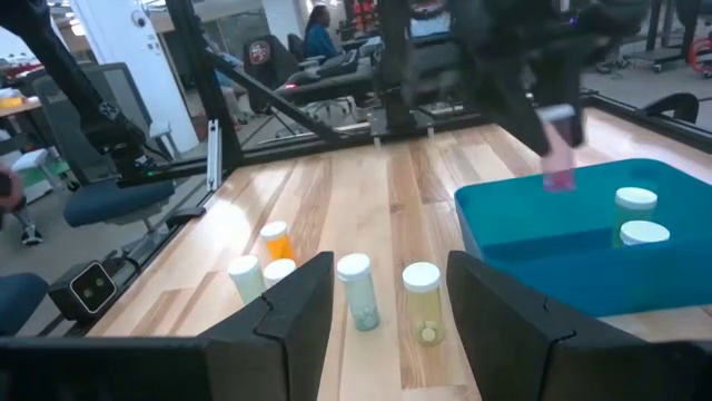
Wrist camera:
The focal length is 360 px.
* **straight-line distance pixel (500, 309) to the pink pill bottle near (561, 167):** 0.23 m
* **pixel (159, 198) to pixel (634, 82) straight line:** 3.91 m
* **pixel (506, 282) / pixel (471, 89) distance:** 0.24 m
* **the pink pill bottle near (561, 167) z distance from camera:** 0.27 m
